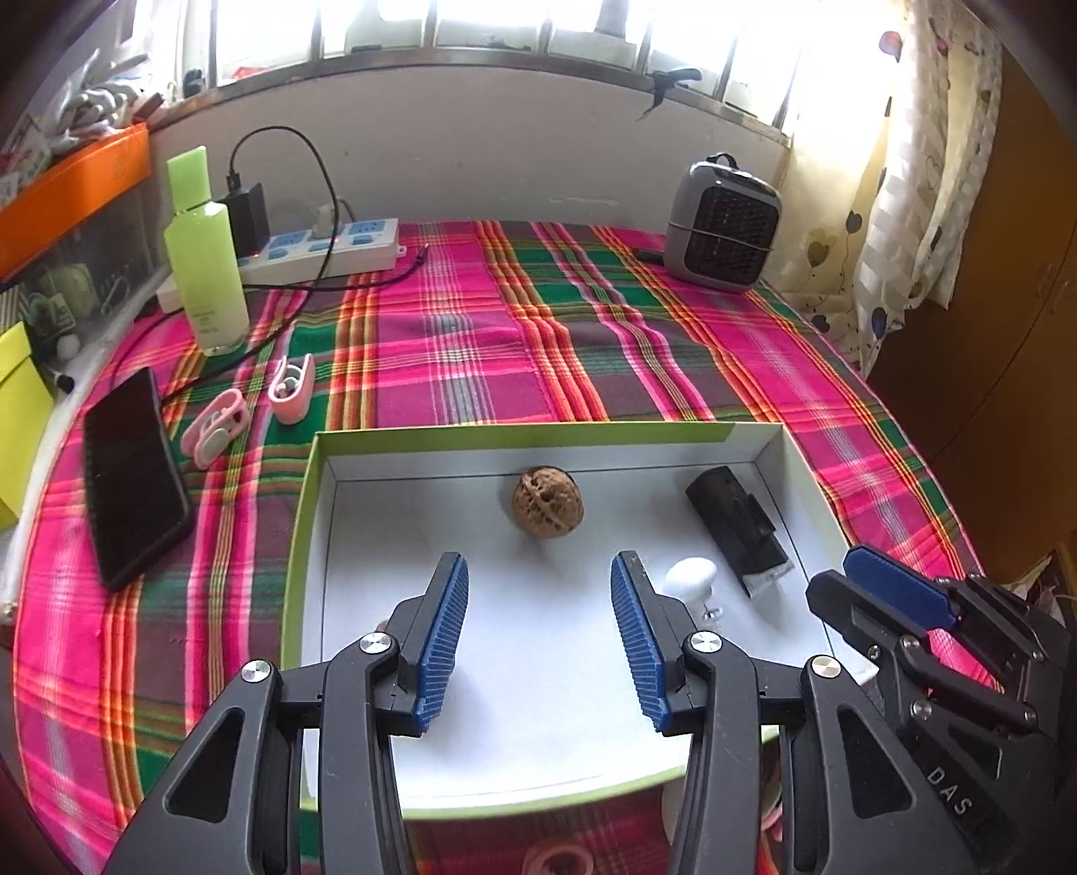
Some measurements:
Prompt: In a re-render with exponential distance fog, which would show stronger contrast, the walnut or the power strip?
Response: the walnut

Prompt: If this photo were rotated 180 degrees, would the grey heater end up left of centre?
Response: yes

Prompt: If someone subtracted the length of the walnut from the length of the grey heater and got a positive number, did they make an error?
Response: no

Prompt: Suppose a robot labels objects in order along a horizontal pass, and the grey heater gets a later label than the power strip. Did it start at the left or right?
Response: left

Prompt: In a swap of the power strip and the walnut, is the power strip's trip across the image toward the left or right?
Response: right

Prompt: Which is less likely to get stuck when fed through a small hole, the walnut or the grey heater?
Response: the walnut

